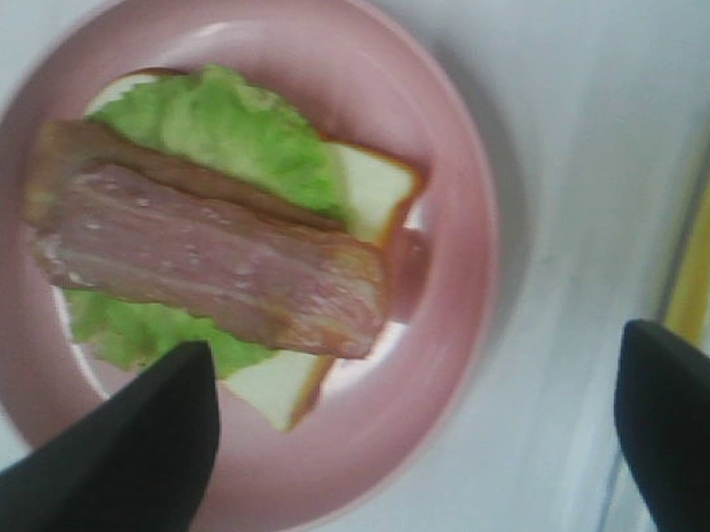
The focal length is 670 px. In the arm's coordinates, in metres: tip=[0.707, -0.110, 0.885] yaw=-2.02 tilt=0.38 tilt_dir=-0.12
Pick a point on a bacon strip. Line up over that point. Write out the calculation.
Bacon strip: pixel (280, 284)
Going straight down, the gripper lands at: (440, 287)
Gap right in the picture: about -0.054 m
Gap up in the picture: about 0.003 m
Picture right, in the arm's axes = (cos(yaw), sin(yaw)) = (cos(-2.02), sin(-2.02)) = (-0.434, -0.901)
Picture up, in the arm's axes = (-sin(yaw), cos(yaw)) = (0.901, -0.434)
Move = gap right * picture right + gap up * picture up = -0.054 * (-0.434, -0.901) + 0.003 * (0.901, -0.434) = (0.026, 0.047) m
Target = tip + move = (0.707, -0.110) + (0.026, 0.047) = (0.733, -0.063) m
Length of the move = sqrt(0.026^2 + 0.047^2) = 0.054 m
Lined up to begin with (within 0.02 m)? 0.054 >= 0.02, so no
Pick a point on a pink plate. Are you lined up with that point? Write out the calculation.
Pink plate: pixel (301, 36)
Going straight down, the gripper lands at: (440, 287)
Gap right in the picture: about -0.053 m
Gap up in the picture: about 0.094 m
Picture right, in the arm's axes = (cos(yaw), sin(yaw)) = (cos(-2.02), sin(-2.02)) = (-0.434, -0.901)
Picture up, in the arm's axes = (-sin(yaw), cos(yaw)) = (0.901, -0.434)
Move = gap right * picture right + gap up * picture up = -0.053 * (-0.434, -0.901) + 0.094 * (0.901, -0.434) = (0.108, 0.007) m
Target = tip + move = (0.707, -0.110) + (0.108, 0.007) = (0.815, -0.103) m
Length of the move = sqrt(0.108^2 + 0.007^2) = 0.108 m
Lined up (within 0.02 m)? 0.108 >= 0.02, so no
